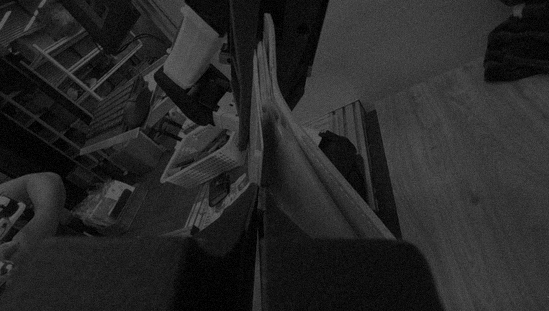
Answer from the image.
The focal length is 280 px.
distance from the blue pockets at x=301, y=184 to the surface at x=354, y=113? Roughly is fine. ~0.67 m.
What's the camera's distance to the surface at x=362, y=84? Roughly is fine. ~0.73 m.
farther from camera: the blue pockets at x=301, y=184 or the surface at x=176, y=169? The surface at x=176, y=169.
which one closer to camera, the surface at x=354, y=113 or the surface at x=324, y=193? The surface at x=324, y=193.
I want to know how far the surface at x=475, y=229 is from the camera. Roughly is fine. ~0.39 m.
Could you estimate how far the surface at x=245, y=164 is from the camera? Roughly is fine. ~0.89 m.
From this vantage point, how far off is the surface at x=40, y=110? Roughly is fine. ~4.04 m.
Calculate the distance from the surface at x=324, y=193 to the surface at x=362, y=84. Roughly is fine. ~0.69 m.
